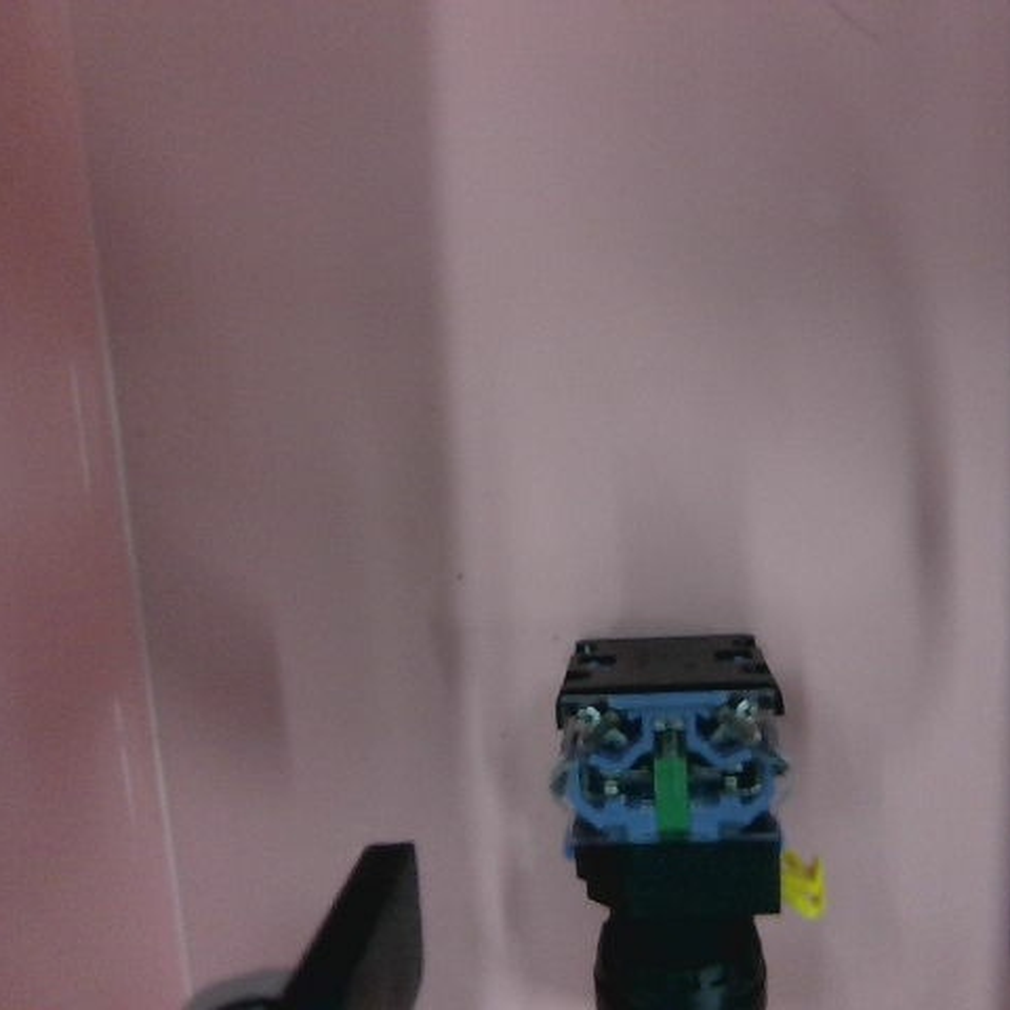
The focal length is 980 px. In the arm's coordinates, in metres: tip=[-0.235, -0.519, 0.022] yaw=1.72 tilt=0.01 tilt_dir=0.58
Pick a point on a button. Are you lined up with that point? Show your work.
Button: pixel (726, 926)
Where the gripper would land: (710, 859)
Error right in the picture ≈ 0.003 m
Error up in the picture ≈ -0.009 m
Picture right, in the arm's axes = (cos(yaw), sin(yaw)) = (cos(1.72), sin(1.72)) = (-0.149, 0.989)
Picture up, in the arm's axes = (-sin(yaw), cos(yaw)) = (-0.989, -0.149)
Move = error right × picture right + error up × picture up = 0.003 × (-0.149, 0.989) + (-0.009) × (-0.989, -0.149) = (0.008, 0.004) m
Goal = tip + move = (-0.235, -0.519) + (0.008, 0.004) = (-0.227, -0.515) m
Length of the move = √(0.008² + 0.004²) = 0.009 m
Lined up (within 0.02 m)? 0.009 < 0.02, so yes
